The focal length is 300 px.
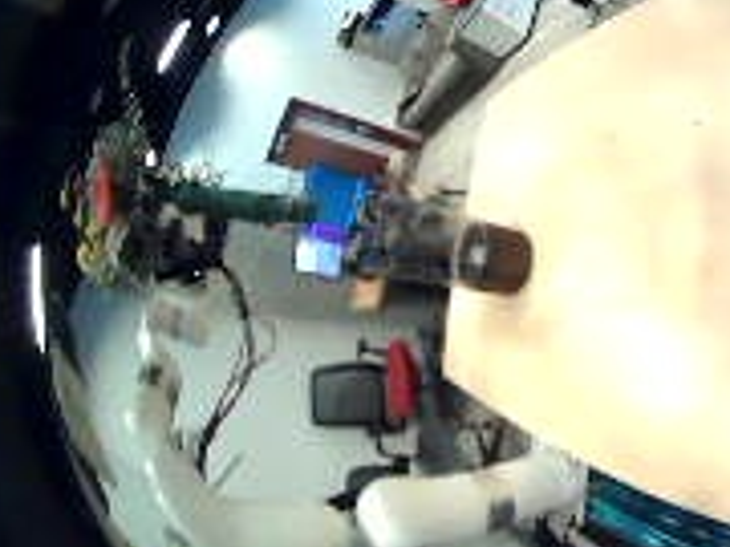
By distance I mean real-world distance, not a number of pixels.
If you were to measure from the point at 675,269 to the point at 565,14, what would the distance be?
2621 mm

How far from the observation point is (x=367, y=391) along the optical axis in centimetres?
221.0

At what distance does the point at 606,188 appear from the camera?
301mm

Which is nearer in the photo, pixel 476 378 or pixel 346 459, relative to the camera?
pixel 476 378

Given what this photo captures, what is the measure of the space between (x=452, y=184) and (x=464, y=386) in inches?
100.50

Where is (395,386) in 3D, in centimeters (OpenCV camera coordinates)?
(14.4, 70.7, 201.3)

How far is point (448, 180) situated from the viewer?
3.008m

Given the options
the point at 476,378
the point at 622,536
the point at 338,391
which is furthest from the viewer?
the point at 338,391

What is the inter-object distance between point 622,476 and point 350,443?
2048 mm

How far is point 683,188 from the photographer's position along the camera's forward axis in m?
0.184

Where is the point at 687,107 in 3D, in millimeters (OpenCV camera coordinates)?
(324, -208, 178)

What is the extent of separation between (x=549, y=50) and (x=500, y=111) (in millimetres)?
1813

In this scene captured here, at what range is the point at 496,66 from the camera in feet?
8.095

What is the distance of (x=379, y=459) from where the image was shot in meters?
1.945

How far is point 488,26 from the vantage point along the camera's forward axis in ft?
6.846

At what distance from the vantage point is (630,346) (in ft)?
0.786

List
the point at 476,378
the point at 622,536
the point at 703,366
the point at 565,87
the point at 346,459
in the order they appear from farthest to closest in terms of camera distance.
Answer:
the point at 346,459, the point at 476,378, the point at 565,87, the point at 622,536, the point at 703,366

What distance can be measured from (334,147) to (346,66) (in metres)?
1.158

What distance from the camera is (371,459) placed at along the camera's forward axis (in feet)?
6.385

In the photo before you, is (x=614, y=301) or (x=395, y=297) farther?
(x=395, y=297)

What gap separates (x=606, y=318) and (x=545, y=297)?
0.126m

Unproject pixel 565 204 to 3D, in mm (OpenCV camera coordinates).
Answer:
(282, -108, 382)

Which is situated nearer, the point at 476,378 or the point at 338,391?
the point at 476,378
